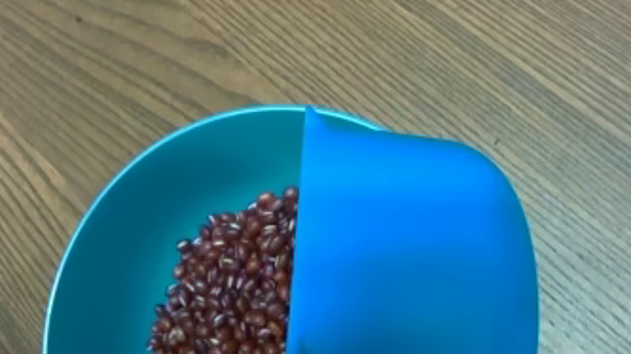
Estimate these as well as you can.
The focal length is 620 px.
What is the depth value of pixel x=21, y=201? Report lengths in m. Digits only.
0.349

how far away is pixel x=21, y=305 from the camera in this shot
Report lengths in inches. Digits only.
13.1

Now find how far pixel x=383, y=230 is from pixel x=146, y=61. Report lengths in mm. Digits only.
290

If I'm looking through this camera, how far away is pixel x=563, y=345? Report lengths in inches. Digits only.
11.2

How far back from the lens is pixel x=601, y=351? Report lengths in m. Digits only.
0.281

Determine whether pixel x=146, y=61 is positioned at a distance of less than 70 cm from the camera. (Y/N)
Y

